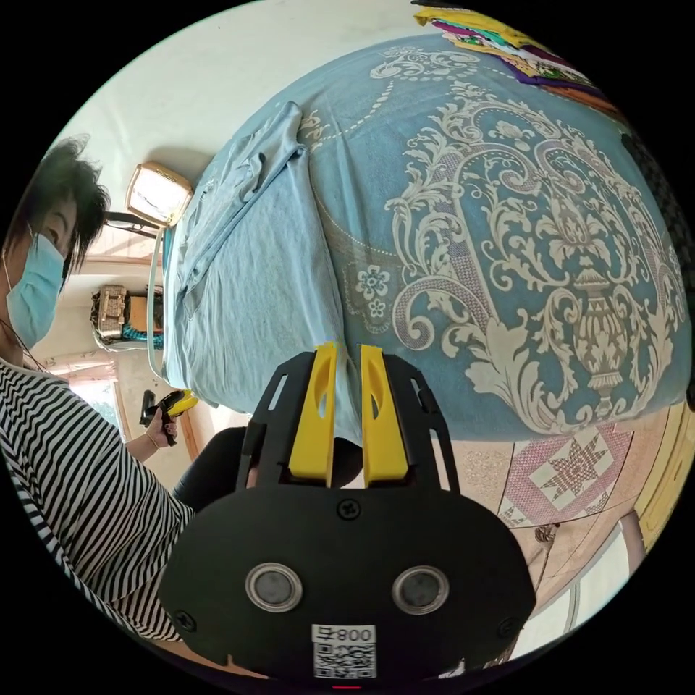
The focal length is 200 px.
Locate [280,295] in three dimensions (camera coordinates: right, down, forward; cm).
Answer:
(-10.4, -8.6, 28.6)

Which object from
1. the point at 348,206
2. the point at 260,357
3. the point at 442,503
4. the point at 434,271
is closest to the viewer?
the point at 442,503

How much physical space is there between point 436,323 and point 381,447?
145mm

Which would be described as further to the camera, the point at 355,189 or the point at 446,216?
the point at 355,189

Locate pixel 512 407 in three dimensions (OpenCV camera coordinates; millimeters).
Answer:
(145, 48, 142)

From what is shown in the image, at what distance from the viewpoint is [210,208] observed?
1.469 ft

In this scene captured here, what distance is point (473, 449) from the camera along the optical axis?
0.63m

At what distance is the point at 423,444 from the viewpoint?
66 mm

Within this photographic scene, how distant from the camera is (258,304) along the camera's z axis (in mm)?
319

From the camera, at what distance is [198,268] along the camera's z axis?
46.0 centimetres

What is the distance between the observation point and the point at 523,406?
13.6cm

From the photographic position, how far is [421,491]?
0.05 m

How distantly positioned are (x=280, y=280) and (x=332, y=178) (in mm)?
174

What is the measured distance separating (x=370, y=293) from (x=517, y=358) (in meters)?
0.16

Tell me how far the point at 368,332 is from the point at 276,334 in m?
0.15

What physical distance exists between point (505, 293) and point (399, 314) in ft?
0.34

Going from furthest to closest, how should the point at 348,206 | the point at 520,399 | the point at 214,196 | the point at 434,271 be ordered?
1. the point at 214,196
2. the point at 348,206
3. the point at 434,271
4. the point at 520,399

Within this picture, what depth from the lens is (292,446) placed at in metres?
0.07

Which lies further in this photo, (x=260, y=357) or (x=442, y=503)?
(x=260, y=357)

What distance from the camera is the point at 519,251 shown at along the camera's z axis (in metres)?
0.13

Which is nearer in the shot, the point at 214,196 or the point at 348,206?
the point at 348,206

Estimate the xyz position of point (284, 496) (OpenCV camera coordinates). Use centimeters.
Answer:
(-1.8, 3.9, 4.6)

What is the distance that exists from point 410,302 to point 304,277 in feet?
0.45
